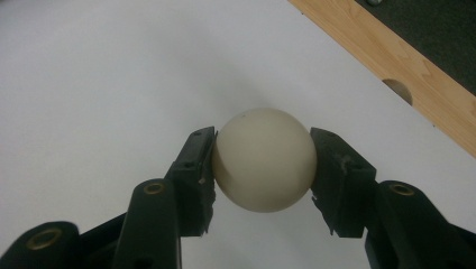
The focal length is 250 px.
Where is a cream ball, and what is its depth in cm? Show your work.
Position in the image: (264, 160)
Edge pixels: (213, 160), (316, 160)
Size in the image = 316 - 213 = 103 px
Real size ≈ 3.7 cm
Distance = focal length · real size / size in the image = 250 · 3.7 / 103 = 9.0 cm
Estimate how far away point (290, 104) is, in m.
0.263
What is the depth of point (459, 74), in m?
1.142
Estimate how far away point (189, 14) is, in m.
0.281
